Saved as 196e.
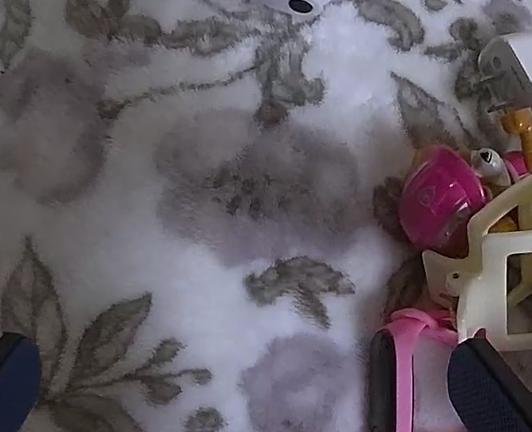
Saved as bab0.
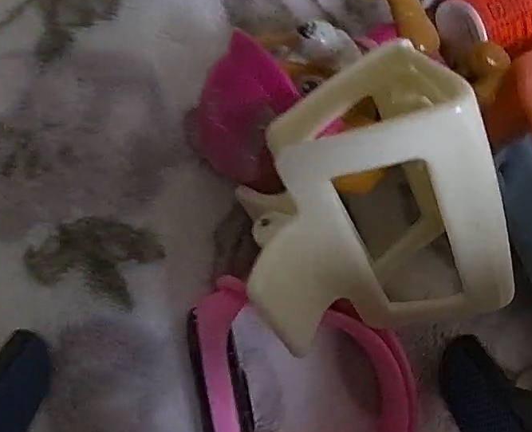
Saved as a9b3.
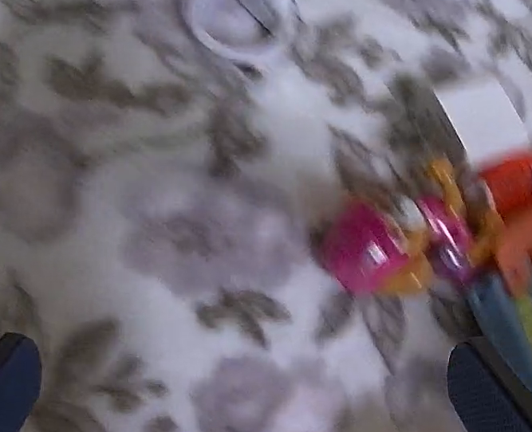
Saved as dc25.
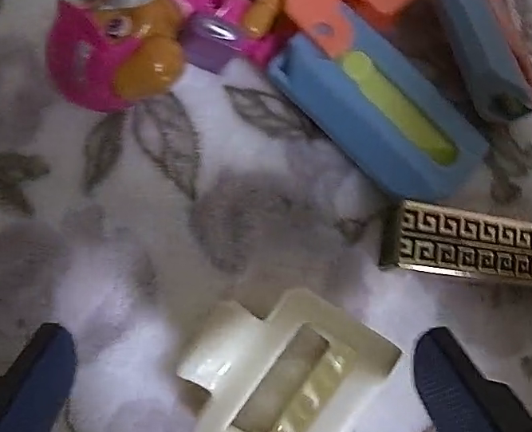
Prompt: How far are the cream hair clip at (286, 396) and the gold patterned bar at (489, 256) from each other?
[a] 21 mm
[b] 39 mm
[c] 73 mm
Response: c

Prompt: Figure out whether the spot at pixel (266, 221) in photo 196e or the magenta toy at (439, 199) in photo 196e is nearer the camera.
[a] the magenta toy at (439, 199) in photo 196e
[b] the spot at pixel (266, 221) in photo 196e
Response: a

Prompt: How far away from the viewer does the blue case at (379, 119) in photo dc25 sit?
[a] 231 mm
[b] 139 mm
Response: b

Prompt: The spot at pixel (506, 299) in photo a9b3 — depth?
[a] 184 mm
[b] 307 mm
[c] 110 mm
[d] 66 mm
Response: a

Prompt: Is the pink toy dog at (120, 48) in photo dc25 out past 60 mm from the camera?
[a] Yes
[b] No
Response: a

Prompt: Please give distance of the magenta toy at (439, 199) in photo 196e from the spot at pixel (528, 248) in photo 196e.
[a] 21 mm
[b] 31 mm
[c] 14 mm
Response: b

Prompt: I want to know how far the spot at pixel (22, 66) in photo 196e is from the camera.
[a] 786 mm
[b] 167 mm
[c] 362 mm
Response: b

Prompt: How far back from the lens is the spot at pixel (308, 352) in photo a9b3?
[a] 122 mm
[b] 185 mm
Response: b

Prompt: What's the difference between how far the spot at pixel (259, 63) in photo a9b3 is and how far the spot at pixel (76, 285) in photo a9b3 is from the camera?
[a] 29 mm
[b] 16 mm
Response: a

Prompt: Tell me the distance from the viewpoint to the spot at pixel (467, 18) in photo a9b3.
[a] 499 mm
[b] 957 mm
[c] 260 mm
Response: c

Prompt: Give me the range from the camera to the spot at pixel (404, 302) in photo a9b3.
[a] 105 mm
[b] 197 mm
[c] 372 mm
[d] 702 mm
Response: b

